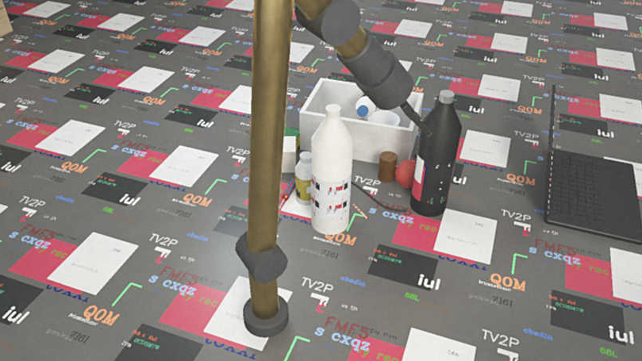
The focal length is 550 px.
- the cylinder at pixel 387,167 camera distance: 1.38 meters
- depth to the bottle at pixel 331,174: 1.15 meters
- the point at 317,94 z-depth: 1.55 meters
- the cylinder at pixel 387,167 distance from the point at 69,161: 0.85 meters
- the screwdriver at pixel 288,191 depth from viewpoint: 1.35 meters
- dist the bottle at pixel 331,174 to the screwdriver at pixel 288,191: 0.23 meters
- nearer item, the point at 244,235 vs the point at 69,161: The point at 244,235
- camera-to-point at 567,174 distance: 1.43 meters
